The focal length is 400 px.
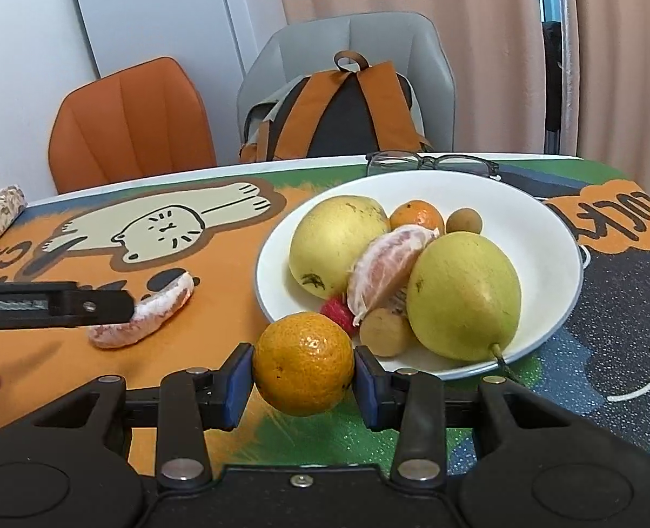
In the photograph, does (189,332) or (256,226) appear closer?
(189,332)

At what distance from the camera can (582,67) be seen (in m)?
1.144

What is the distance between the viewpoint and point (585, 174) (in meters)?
0.361

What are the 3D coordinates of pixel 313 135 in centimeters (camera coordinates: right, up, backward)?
(-1.9, 22.5, -68.3)

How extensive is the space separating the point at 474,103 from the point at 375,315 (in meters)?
1.405

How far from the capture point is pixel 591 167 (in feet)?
1.220

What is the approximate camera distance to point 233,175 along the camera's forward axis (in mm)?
490

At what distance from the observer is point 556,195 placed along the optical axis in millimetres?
338

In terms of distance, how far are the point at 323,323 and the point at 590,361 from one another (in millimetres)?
174

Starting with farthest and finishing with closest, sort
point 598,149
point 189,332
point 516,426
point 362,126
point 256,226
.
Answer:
point 598,149, point 362,126, point 256,226, point 189,332, point 516,426

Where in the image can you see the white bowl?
[534, 235]

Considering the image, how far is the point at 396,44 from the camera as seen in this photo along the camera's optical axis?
0.700 meters

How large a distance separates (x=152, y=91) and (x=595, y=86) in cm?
153.0

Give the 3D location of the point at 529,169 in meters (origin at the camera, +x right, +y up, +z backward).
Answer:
(0.221, 0.100, -0.385)

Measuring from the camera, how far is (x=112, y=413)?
7.2 centimetres

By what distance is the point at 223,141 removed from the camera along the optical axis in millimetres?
1103

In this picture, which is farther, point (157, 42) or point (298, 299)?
point (157, 42)

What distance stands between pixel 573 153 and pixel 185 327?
160.6cm

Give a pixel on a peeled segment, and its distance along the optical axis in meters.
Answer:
(388,267), 0.211 meters
